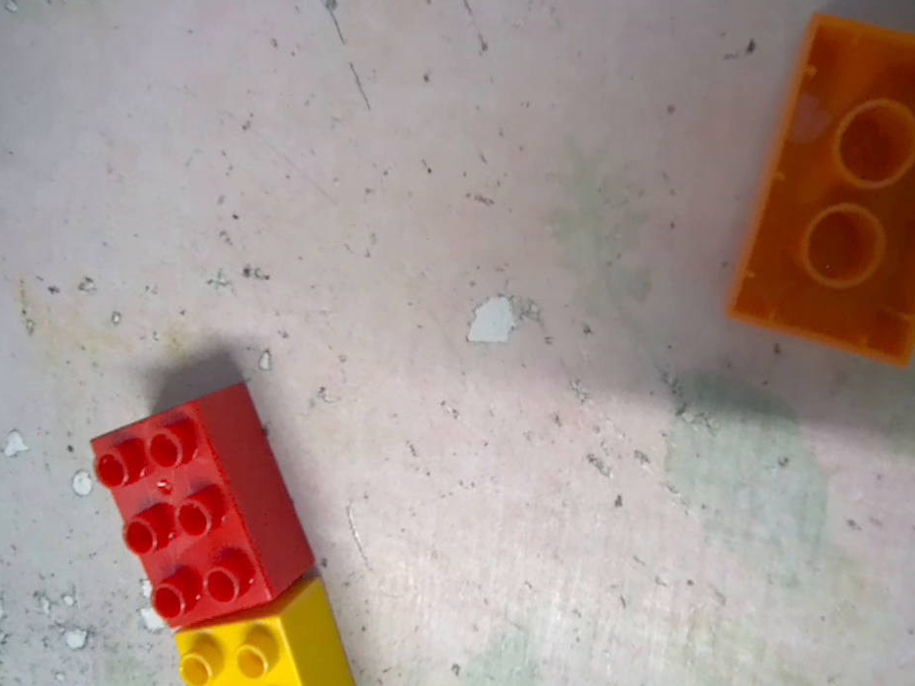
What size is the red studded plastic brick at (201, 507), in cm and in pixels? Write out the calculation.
Actual size ≈ 4.8 cm
Opposite edges: (164, 412), (242, 611)
Size in pixels = √((242 - 164)² + (611 - 412)²) = 214 px
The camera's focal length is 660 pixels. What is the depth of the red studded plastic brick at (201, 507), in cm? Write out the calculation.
Distance = focal length · actual size / size in pixels = 660 · 4.8 / 214 = 14.8 cm
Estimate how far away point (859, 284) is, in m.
0.114
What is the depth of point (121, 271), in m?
0.173
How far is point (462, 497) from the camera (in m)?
0.162
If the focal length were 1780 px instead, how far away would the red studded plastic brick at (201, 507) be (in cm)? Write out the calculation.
Distance = focal length · actual size / size in pixels = 1780 · 4.8 / 214 = 39.9 cm
